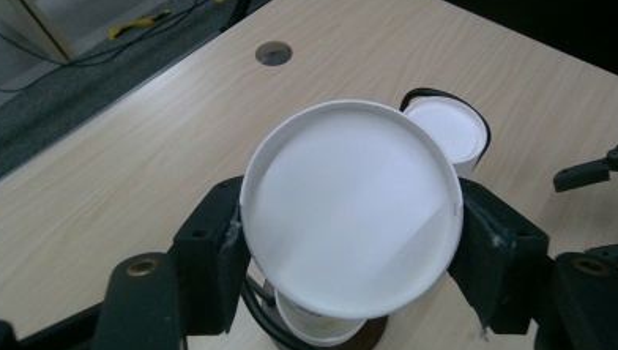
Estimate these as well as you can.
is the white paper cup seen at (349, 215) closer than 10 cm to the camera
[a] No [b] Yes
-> b
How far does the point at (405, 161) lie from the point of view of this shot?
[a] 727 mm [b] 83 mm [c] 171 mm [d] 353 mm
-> b
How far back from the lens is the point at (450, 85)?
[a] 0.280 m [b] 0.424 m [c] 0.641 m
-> b
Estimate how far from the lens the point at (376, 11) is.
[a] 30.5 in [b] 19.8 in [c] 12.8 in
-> b
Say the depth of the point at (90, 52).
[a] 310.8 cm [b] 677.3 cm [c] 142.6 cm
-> c
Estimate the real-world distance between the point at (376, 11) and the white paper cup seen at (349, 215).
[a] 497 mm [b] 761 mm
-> a
